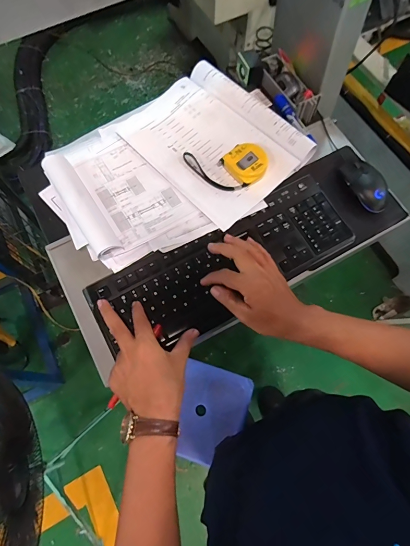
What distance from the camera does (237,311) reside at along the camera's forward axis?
0.46 m

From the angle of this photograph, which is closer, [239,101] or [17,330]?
[239,101]

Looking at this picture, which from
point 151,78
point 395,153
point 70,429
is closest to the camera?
point 395,153

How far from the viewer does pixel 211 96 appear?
2.116ft

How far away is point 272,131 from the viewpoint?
0.61 m

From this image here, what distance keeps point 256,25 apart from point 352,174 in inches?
63.45

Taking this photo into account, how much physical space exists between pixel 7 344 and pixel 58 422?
0.42 meters

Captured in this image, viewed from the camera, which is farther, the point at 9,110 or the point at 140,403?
the point at 9,110

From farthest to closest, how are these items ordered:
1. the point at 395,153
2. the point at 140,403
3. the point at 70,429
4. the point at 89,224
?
the point at 70,429 > the point at 395,153 > the point at 89,224 > the point at 140,403

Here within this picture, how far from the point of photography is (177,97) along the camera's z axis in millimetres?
657

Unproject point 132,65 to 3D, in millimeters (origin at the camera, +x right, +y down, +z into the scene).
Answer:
(-552, -1578, 2468)

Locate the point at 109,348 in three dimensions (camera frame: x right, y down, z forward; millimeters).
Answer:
(-148, 117, 502)

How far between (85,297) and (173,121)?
380 millimetres

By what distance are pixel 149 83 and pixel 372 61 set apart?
5.332 ft

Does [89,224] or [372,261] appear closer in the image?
[89,224]

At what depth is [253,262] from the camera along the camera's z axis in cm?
47.1

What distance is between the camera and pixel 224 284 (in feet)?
1.53

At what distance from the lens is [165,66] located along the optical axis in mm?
2410

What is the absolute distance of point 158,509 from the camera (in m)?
0.36

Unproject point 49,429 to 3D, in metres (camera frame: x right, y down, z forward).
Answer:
(-0.680, 0.685, 1.420)

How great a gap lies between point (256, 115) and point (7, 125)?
2.11 metres

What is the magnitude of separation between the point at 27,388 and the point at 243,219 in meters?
1.40

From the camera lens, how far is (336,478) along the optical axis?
278mm
